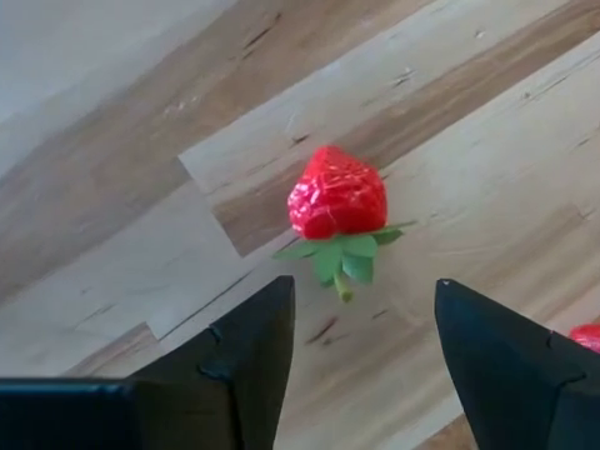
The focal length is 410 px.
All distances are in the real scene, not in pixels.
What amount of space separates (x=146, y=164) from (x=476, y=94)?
0.408ft

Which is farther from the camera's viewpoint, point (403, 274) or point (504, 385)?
point (403, 274)

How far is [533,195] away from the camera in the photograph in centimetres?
14.4

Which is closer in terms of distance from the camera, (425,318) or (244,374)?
(244,374)

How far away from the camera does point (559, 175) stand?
14.4cm

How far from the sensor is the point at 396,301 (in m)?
0.14

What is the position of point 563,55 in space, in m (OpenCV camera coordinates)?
(0.101, -0.065, 0.149)

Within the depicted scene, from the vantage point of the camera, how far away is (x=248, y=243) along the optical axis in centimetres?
14.5

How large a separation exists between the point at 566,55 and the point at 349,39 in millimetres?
84

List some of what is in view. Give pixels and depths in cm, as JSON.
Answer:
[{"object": "strawberry", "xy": [338, 195], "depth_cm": 11.8}]

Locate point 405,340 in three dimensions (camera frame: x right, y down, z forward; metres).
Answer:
(0.037, 0.041, 0.140)

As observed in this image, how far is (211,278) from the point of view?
144 mm

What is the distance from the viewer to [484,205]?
0.473 feet

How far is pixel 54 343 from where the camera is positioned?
14.3 centimetres

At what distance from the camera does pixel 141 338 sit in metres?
0.14

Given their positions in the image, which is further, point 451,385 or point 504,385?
point 451,385

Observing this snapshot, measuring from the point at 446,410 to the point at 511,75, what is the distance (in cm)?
12.6

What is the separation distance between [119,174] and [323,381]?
0.10 m
